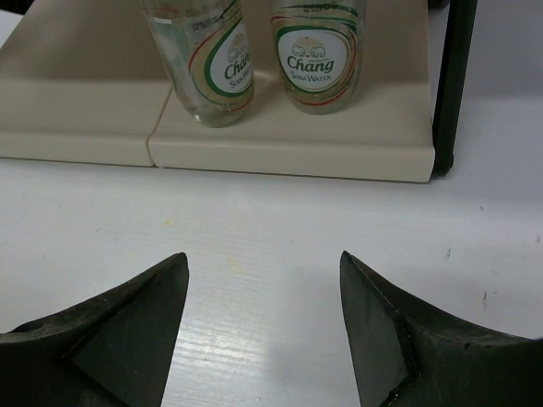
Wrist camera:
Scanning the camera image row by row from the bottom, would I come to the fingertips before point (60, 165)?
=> Yes
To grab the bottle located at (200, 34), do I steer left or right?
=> Left
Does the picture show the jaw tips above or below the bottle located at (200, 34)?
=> Below
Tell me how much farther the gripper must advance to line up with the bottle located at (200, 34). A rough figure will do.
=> Approx. 0.16 m
